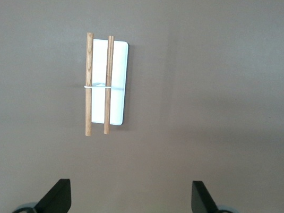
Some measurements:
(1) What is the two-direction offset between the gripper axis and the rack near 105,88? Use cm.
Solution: 8.5 left / 9.5 up
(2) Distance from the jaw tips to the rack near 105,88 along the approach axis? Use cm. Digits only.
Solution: 35.0
